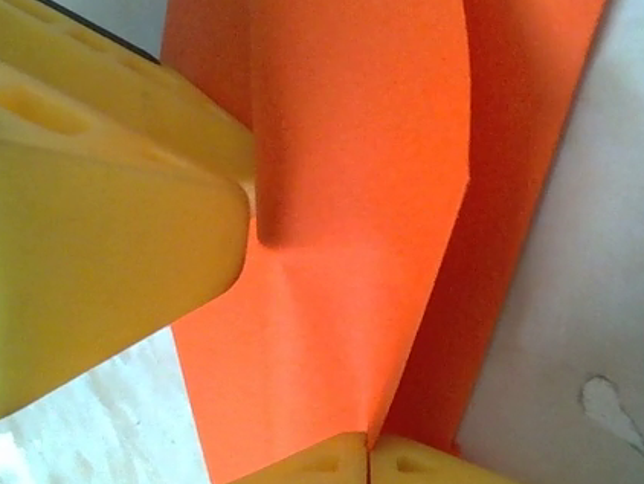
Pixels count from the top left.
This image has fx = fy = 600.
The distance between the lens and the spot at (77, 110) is 7.7 centimetres.
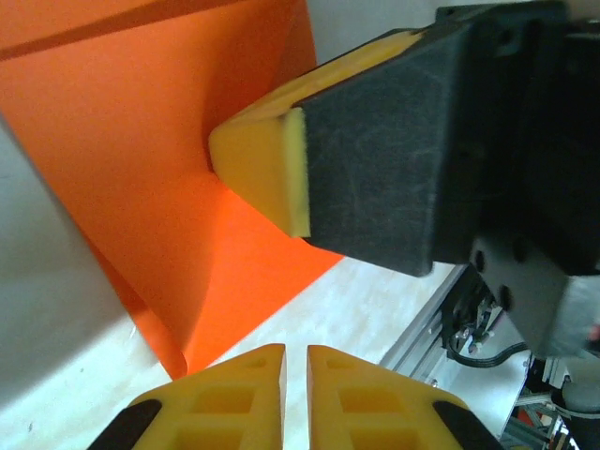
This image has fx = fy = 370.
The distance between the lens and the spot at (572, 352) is 8.0 centimetres.
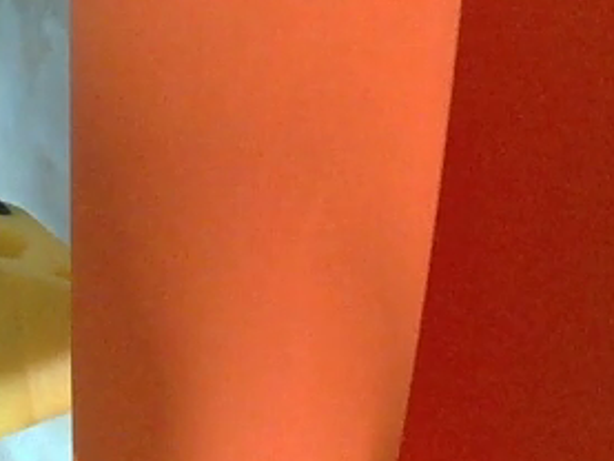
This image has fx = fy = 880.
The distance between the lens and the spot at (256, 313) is 9.7 centimetres.
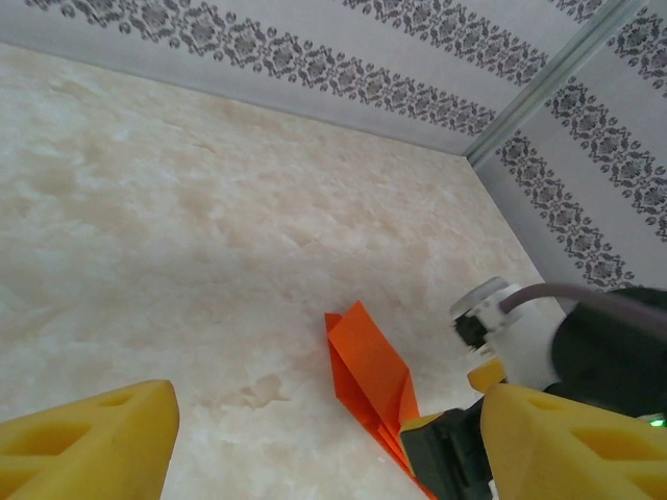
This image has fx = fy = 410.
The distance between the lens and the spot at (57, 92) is 44.8 centimetres.
